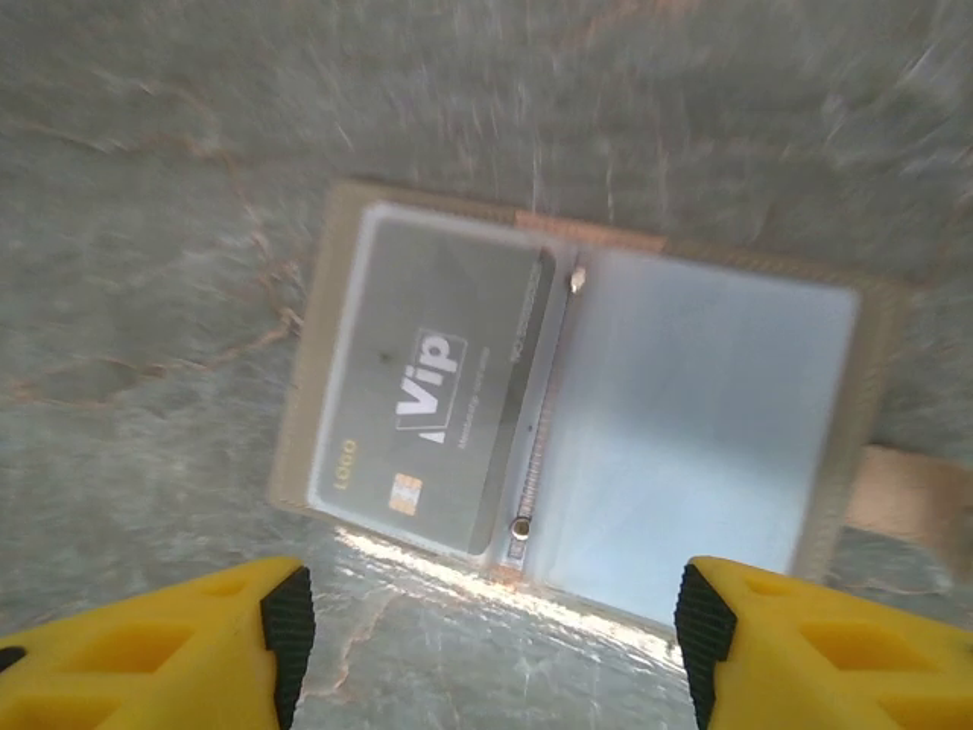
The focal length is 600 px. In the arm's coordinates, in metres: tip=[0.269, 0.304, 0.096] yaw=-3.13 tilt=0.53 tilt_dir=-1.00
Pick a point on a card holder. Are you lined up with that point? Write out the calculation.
Card holder: at (700, 426)
Spot straight below the gripper: (570, 488)
Gap right in the image ≈ 0.033 m
Gap up in the image ≈ 0.019 m
Image right, in the arm's axes = (cos(yaw), sin(yaw)) = (cos(-3.13), sin(-3.13)) = (-1.000, -0.012)
Image up, in the arm's axes = (-sin(yaw), cos(yaw)) = (0.012, -1.000)
Move = gap right * image right + gap up * image up = 0.033 * (-1.000, -0.012) + 0.019 * (0.012, -1.000) = (-0.033, -0.019) m
New position = tip + move = (0.269, 0.304) + (-0.033, -0.019) = (0.236, 0.285) m
Length of the move = sqrt((-0.033)^2 + (-0.019)^2) = 0.038 m
Lined up (within 0.02 m)? 0.038 >= 0.02, so no
